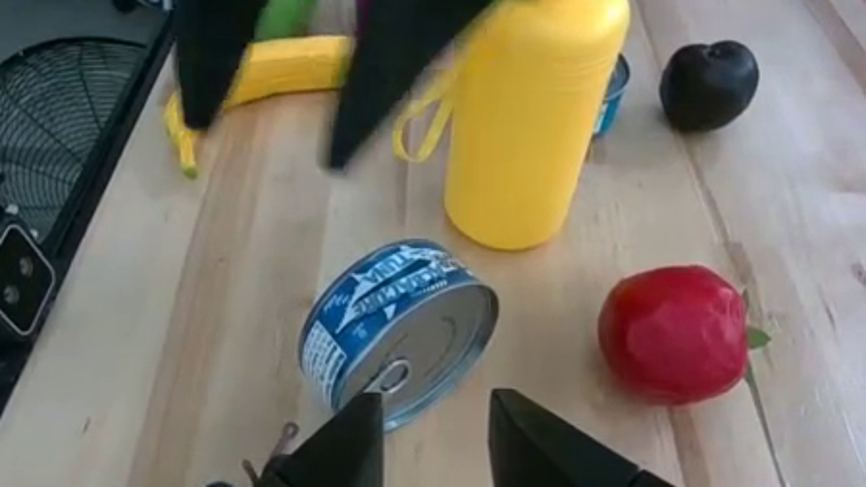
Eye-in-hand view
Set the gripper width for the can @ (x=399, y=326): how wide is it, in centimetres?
Probably around 7.6 cm.
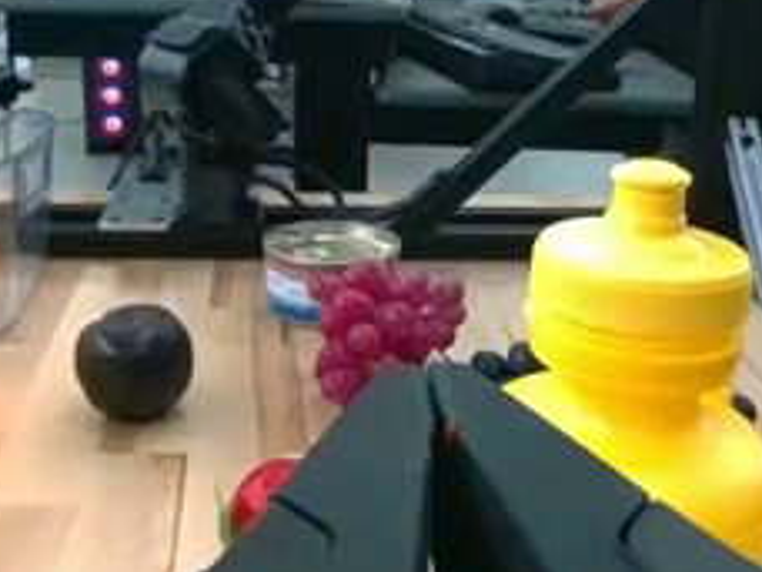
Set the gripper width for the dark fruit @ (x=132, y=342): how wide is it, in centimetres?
Probably around 5.6 cm.
